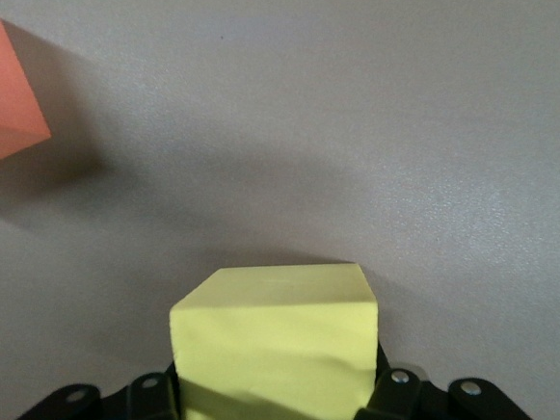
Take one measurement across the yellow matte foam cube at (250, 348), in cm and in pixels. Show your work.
Real span ≈ 6.0 cm
Edge pixels: (173, 348), (376, 348)
Span in the image = 376 - 173 = 203 px
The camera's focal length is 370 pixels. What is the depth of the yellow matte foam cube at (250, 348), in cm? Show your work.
Distance = focal length * real span / span in the image = 370 * 6.0 / 203 = 10.9 cm
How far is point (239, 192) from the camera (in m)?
0.167
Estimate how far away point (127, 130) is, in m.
0.167
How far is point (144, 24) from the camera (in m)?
0.166
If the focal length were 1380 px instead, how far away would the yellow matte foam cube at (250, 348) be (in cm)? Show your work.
Distance = focal length * real span / span in the image = 1380 * 6.0 / 203 = 40.8 cm
